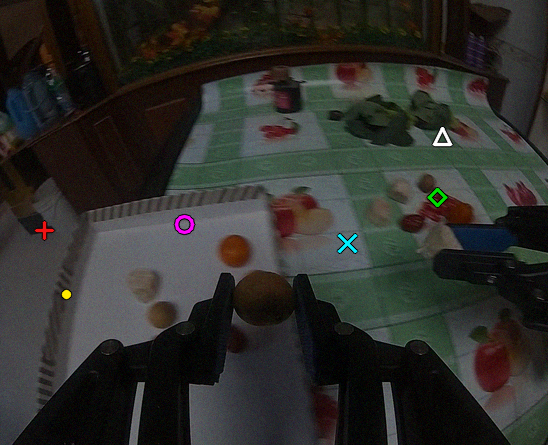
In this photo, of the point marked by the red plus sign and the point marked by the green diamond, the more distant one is the point marked by the red plus sign.
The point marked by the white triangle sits 380 millimeters from the camera.
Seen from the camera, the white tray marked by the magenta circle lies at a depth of 274 millimeters.
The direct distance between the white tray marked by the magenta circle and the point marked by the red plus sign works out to 2063 millimeters.
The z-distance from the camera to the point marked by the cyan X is 251 millimeters.
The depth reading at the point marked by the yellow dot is 186 millimeters.
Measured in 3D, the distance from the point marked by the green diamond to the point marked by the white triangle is 193 millimeters.
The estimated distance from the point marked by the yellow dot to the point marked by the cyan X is 298 millimeters.
